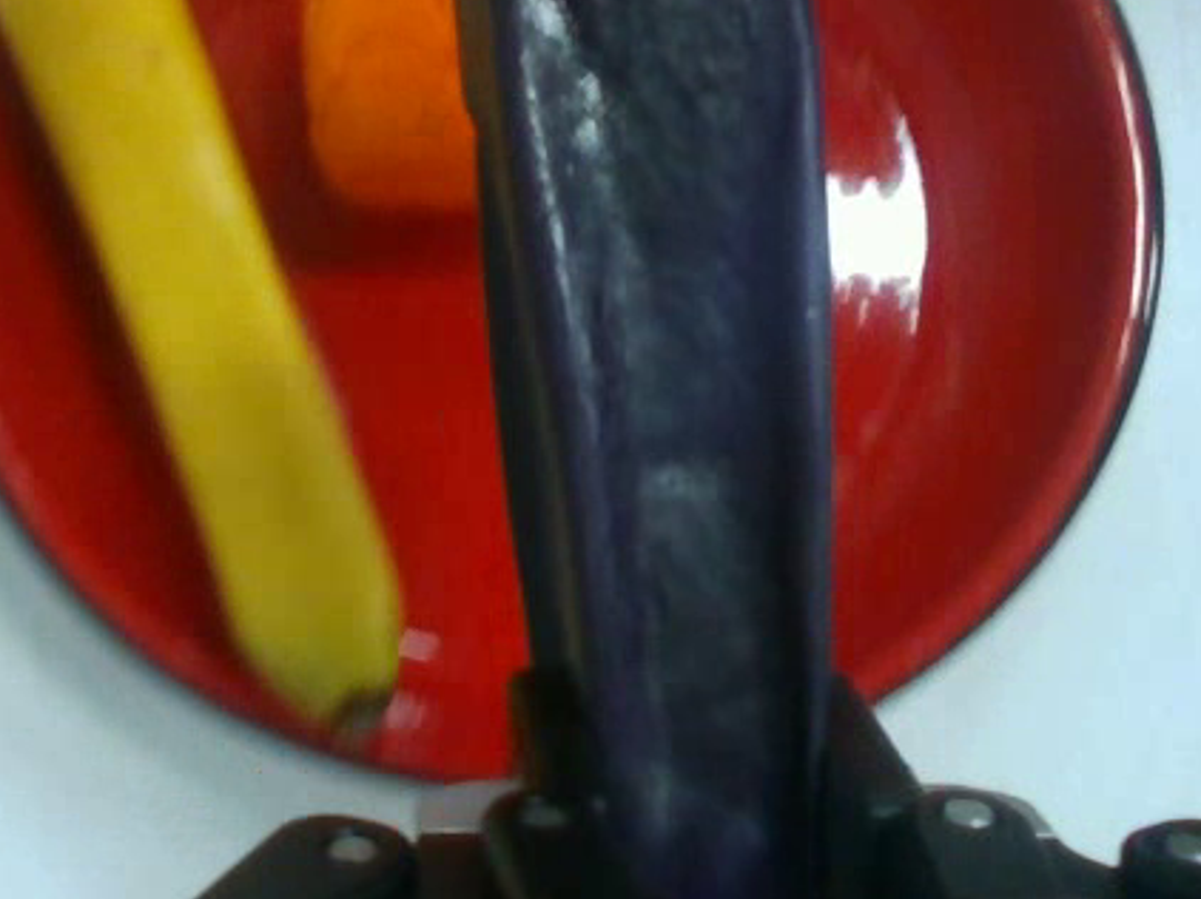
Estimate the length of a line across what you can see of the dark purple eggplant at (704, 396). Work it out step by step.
Real size ≈ 3.0 cm
Edges: (502, 415), (827, 385)
Size in the image = √((827 - 502)² + (415 - 385)²) = 326 px
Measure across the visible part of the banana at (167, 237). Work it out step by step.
Real size ≈ 3.1 cm
Edges: (102, 263), (253, 204)
Size in the image = √((253 - 102)² + (263 - 204)²) = 162 px
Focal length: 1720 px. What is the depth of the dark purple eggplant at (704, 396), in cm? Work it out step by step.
Distance = focal length × real size / size in the image = 1720 × 3.0 / 326 = 15.8 cm
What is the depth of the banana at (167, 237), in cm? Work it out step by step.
Distance = focal length × real size / size in the image = 1720 × 3.1 / 162 = 32.9 cm
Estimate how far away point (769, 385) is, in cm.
15.4
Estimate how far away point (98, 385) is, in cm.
35.0
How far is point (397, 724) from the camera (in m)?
0.33
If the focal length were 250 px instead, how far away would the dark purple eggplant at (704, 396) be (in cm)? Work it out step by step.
Distance = focal length × real size / size in the image = 250 × 3.0 / 326 = 2.3 cm
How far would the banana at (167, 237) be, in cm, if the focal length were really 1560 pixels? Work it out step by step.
Distance = focal length × real size / size in the image = 1560 × 3.1 / 162 = 29.9 cm
